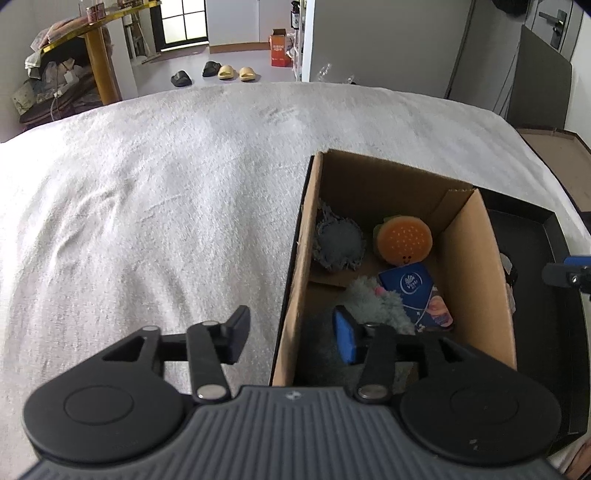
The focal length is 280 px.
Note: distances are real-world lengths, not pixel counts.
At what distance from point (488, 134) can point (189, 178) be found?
59.7 centimetres

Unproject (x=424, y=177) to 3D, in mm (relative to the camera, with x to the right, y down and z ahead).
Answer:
(107, -55, 201)

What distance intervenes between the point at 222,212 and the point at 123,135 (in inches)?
12.43

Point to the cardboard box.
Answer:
[296,273]

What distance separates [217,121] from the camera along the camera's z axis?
1.385ft

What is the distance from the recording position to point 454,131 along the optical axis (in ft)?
1.45

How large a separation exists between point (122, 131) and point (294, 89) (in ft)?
1.16

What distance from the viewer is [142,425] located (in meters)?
0.04

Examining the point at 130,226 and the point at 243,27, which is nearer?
the point at 130,226

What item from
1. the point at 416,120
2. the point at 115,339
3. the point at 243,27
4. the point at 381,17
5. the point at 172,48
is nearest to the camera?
the point at 115,339

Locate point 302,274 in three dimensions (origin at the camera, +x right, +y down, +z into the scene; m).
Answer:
(0.005, 0.014, 0.136)

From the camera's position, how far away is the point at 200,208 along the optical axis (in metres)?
0.30

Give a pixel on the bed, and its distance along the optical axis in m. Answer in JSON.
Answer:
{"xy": [155, 207], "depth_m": 0.301}

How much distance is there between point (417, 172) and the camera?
19.9 centimetres

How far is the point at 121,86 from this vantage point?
1.14 m

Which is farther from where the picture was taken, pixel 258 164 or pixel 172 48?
pixel 172 48

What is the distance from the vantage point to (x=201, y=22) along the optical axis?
76.82 inches

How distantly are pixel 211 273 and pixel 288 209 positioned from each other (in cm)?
11.0

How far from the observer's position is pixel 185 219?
28.7 centimetres
